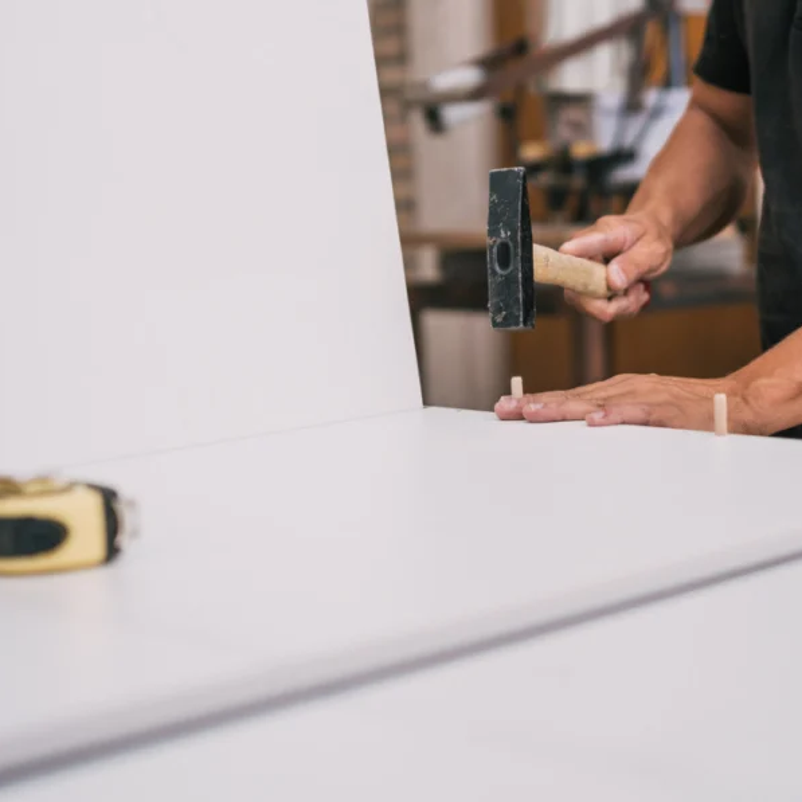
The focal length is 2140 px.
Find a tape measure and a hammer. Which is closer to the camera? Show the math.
Tape measure: pixel (42, 525), depth ≈ 106.1 cm
Hammer: pixel (527, 258), depth ≈ 142.3 cm
Compare the depths: 106.1 < 142.3
Closer to the camera: tape measure
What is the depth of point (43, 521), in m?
1.061
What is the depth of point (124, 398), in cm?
138.1
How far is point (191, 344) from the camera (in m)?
1.425
